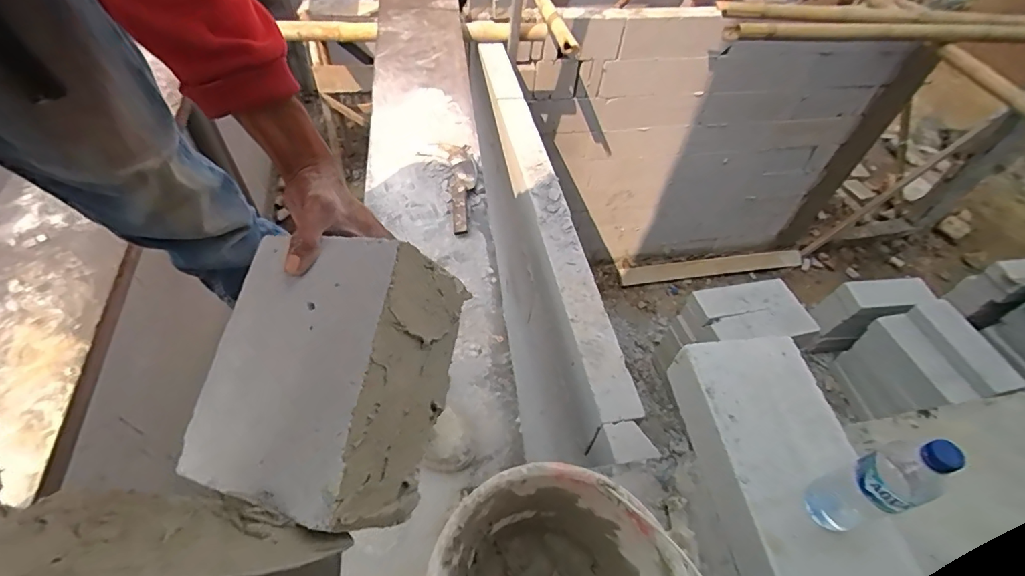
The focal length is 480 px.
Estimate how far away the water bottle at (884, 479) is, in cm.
56.7
